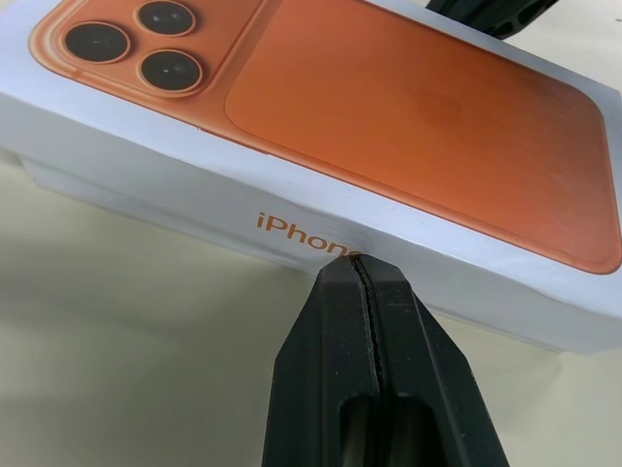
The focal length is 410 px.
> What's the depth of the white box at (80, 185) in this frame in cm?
Approximately 10.7 cm.
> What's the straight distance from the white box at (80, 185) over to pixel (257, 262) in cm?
About 5.1 cm.
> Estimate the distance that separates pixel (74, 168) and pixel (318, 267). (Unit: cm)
That's roughly 6.3 cm.
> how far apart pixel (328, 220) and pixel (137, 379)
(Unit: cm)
It comes to 5.8 cm.
